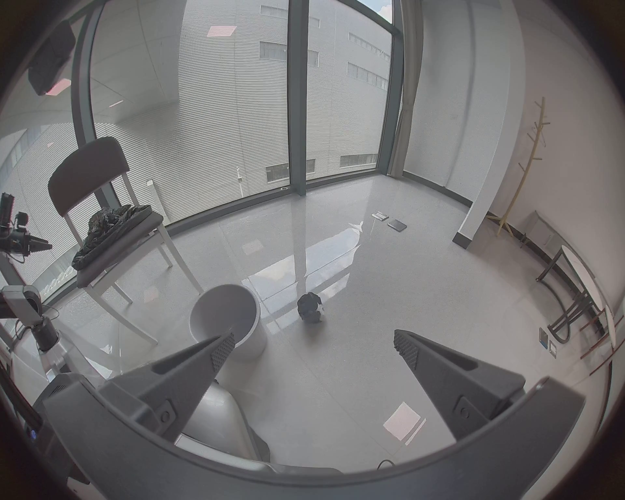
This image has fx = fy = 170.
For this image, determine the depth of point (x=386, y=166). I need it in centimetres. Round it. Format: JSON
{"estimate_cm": 218}
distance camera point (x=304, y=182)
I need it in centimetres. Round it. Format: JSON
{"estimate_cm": 149}
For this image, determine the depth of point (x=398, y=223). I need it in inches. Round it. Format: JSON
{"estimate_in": 49}
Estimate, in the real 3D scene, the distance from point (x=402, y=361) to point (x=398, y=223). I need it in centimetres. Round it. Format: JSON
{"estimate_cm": 104}
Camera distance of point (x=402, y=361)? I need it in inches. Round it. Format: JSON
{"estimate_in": 20}
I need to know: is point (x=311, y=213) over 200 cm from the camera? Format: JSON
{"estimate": false}
